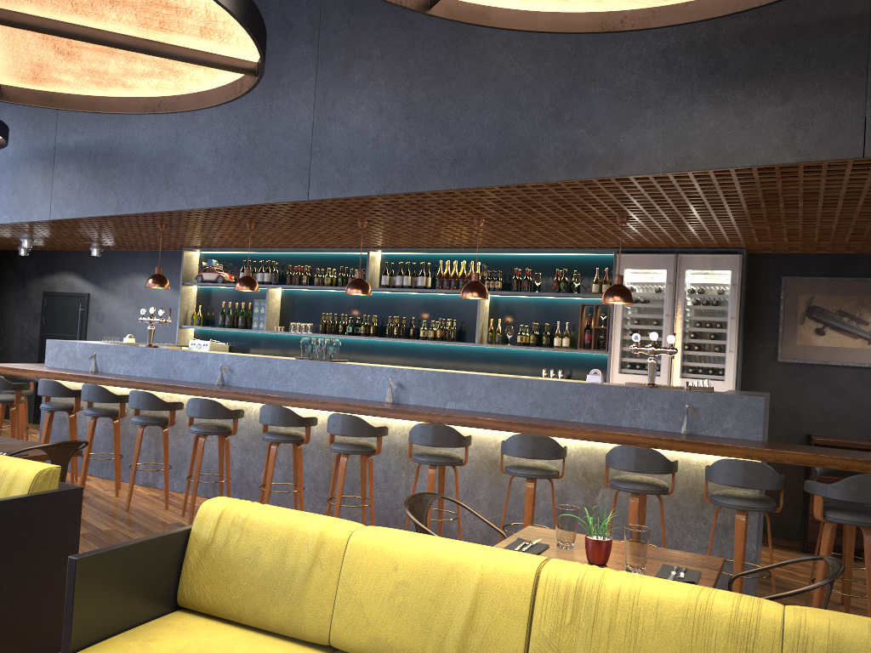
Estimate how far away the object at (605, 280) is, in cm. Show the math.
Endpoints: (608, 268), (603, 294)
True size ≈ 27.1 cm
Size in the image = √((608 − 603)² + (294 − 268)²) = 26 px
Focal length ≈ 750 px
Distance = focal length × true size ÷ size in the image = 750 × 27.1 ÷ 26 = 781.7 cm
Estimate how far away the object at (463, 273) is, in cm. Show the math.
Endpoints: (466, 261), (460, 289)
True size ≈ 32.5 cm
Size in the image = √((466 − 460)² + (289 − 261)²) = 29 px
Distance = focal length × true size ÷ size in the image = 750 × 32.5 ÷ 29 = 840.5 cm
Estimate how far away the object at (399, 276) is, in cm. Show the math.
Endpoints: (399, 262), (399, 288)
True size ≈ 30.6 cm
Size in the image = 288 − 262 = 26 px
Distance = focal length × true size ÷ size in the image = 750 × 30.6 ÷ 26 = 882.7 cm
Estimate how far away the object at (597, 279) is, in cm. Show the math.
Endpoints: (598, 268), (595, 294)
True size ≈ 27.2 cm
Size in the image = √((598 − 595)² + (294 − 268)²) = 26 px
Distance = focal length × true size ÷ size in the image = 750 × 27.2 ÷ 26 = 784.6 cm
